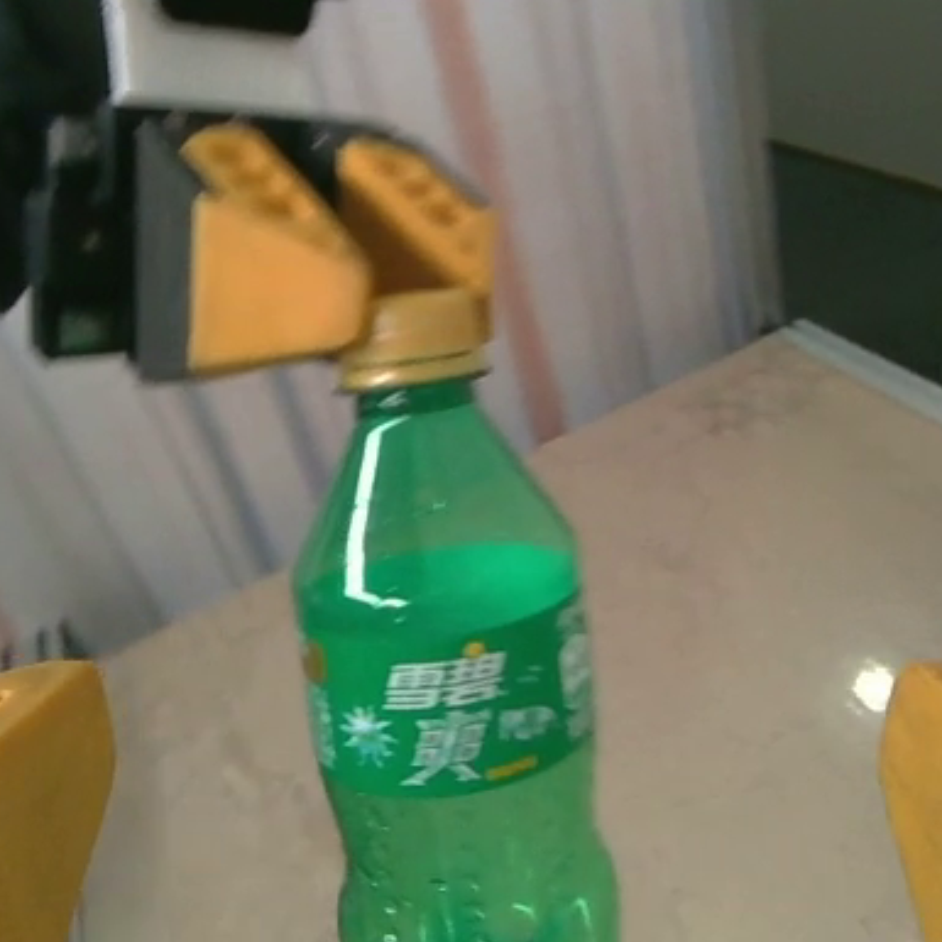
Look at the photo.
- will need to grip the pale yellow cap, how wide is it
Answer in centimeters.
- Around 2cm.
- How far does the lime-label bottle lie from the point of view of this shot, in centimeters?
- Around 18cm.
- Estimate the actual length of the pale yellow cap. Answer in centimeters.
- Around 3cm.
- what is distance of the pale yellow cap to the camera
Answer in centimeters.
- Around 19cm.
